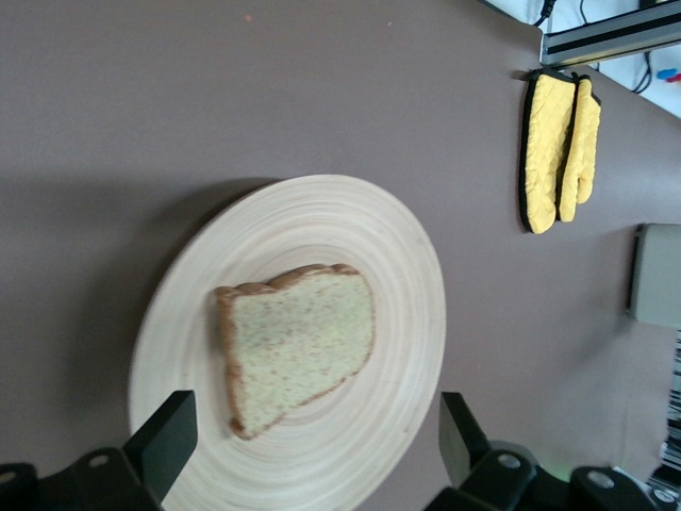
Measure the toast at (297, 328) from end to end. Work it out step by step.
True size ≈ 11.2 cm
Endpoints: (290, 270), (306, 402)
Size in pixels = √((306 - 290)² + (402 - 270)²) = 133 px
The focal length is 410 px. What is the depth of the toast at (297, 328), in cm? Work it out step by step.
Depth = focal length × true size / size in pixels = 410 × 11.2 / 133 = 34.5 cm
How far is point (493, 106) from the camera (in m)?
0.534
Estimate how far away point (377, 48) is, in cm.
39.1
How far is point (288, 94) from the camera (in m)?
0.335
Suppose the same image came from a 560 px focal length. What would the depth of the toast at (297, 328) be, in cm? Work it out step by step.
Depth = focal length × true size / size in pixels = 560 × 11.2 / 133 = 47.2 cm
